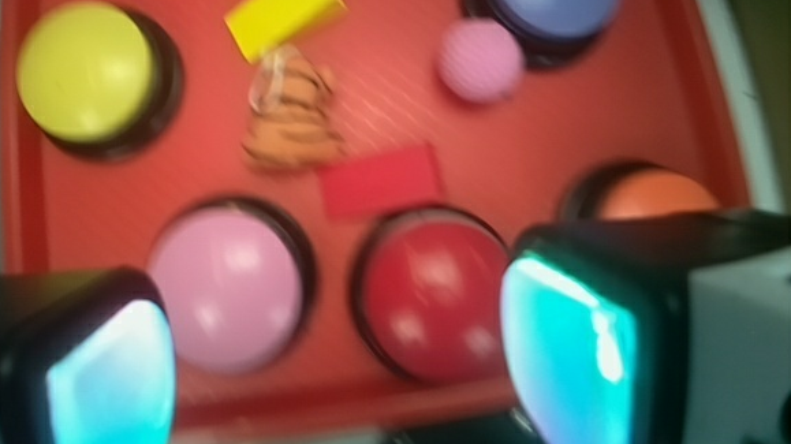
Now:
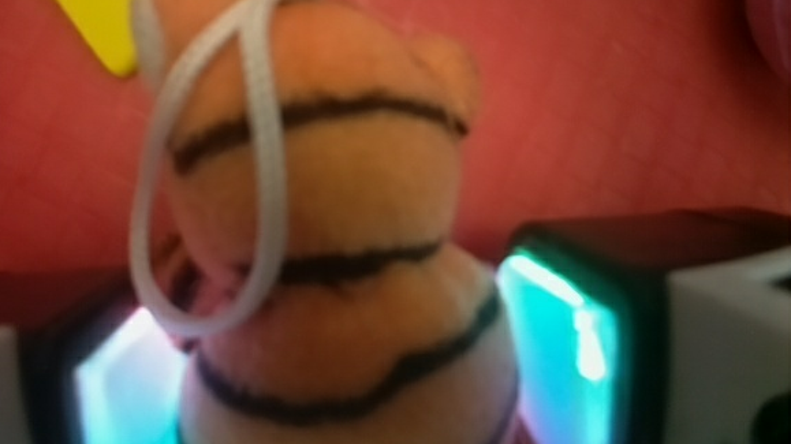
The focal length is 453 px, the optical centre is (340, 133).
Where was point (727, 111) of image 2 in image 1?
[436, 100]
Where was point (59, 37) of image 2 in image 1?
[234, 49]
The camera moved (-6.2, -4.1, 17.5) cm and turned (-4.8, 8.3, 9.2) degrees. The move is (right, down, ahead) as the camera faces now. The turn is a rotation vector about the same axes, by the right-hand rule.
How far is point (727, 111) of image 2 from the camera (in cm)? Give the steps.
In image 1: (436, 100)
Lens distortion: too large to triangulate
Estimated depth ≈ 8.1 cm
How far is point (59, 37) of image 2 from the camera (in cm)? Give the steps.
In image 1: (234, 49)
Lens distortion: too large to triangulate
Estimated depth ≈ 6.8 cm
